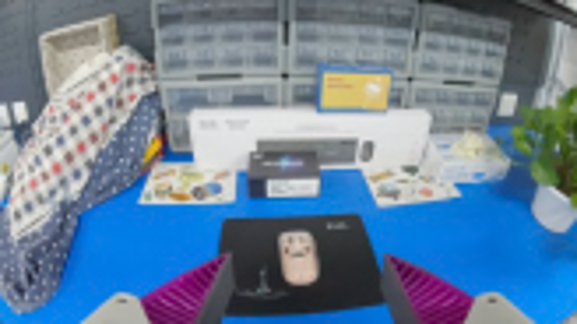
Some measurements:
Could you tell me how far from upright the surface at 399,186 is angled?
approximately 87 deg
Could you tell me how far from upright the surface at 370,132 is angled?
approximately 2 deg
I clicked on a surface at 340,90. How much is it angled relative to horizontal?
approximately 88 deg
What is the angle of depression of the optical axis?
approximately 34 deg
